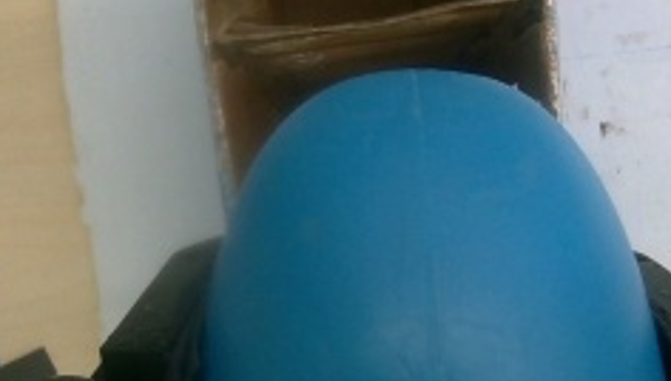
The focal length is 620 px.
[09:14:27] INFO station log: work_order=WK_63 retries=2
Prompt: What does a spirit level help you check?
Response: Whether a surface is level or plumb

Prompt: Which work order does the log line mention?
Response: WK_63

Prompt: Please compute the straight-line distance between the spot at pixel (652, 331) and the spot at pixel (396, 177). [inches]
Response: 1.5 in.

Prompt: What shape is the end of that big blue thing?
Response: A smooth, rounded dome

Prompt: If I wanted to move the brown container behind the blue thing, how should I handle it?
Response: Support it from underneath and avoid squeezing its thin sides.

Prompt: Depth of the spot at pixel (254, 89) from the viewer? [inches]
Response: 9.2 in.

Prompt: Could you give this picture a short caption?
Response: Smooth blue object by a cardboard box

